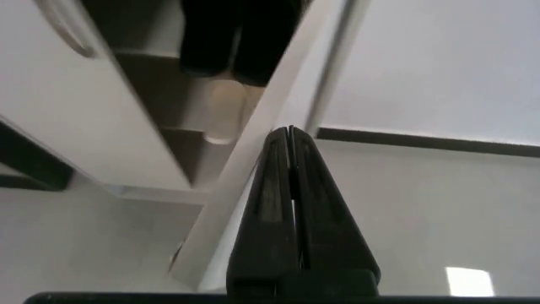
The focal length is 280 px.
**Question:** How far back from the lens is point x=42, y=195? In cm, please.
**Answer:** 90 cm

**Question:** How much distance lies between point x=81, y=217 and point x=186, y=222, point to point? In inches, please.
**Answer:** 13 in

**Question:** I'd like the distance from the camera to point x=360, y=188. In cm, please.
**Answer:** 91 cm

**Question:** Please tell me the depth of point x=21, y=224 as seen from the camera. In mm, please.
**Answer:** 861 mm

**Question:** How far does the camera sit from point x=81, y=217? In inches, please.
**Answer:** 34 in

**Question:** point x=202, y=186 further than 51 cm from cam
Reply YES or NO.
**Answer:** YES

